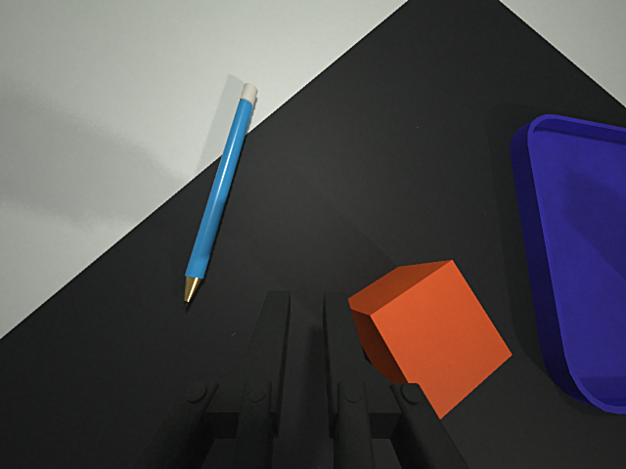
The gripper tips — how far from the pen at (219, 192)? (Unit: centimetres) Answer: I estimate 7.6 cm.
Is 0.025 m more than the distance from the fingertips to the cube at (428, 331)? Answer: no
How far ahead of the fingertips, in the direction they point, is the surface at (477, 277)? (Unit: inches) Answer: Roughly 1.8 in ahead of the tips.
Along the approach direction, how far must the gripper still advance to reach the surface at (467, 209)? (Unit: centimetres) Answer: 7.5 cm more.
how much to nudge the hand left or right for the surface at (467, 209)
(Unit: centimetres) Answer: 11.1 cm to the right or so.
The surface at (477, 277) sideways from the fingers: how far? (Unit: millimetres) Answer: From here, 111 mm to the right.
